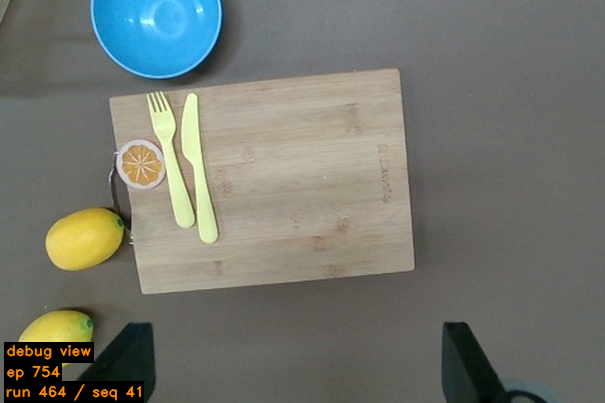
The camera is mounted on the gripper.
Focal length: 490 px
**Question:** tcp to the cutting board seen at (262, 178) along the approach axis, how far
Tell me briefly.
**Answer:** Around 0.403 m forward.

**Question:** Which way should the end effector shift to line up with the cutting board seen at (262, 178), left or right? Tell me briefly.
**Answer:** The cutting board seen at (262, 178)? left.

